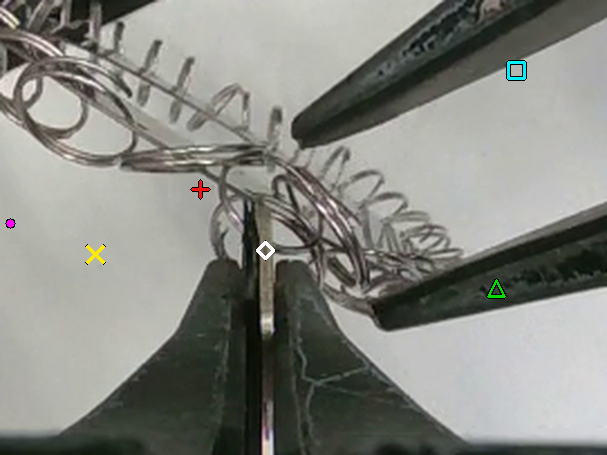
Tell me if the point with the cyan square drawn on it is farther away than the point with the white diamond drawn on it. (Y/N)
Y
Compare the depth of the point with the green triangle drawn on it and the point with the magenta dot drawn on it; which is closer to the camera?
the point with the green triangle drawn on it
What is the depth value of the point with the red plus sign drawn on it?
approx. 329 millimeters
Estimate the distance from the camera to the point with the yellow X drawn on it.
approx. 327 millimeters
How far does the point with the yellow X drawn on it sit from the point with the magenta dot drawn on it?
approx. 33 millimeters
